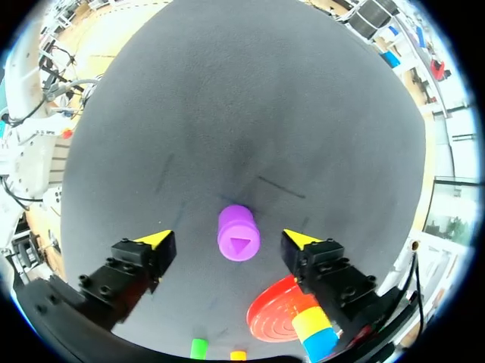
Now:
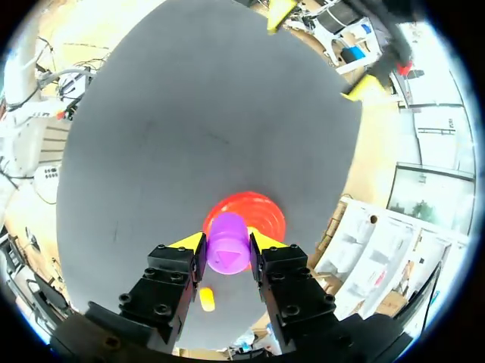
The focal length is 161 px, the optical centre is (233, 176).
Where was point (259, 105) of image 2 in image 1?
[344, 134]
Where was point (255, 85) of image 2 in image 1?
[336, 101]
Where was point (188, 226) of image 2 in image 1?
[226, 306]
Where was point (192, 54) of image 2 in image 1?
[233, 45]
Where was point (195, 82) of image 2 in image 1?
[242, 90]
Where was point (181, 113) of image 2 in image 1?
[220, 145]
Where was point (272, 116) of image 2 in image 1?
[359, 153]
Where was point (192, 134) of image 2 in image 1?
[241, 186]
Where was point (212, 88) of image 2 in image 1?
[273, 101]
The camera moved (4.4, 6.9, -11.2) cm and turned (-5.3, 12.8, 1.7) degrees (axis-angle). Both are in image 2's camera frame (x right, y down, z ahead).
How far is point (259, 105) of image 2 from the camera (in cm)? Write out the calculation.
Same point in image 1: (344, 134)
Lens distortion: too large to triangulate
Estimated depth ≈ 28.6 cm
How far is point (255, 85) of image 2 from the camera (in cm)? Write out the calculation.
Same point in image 1: (336, 101)
Lens distortion: too large to triangulate
Estimated depth ≈ 27.8 cm
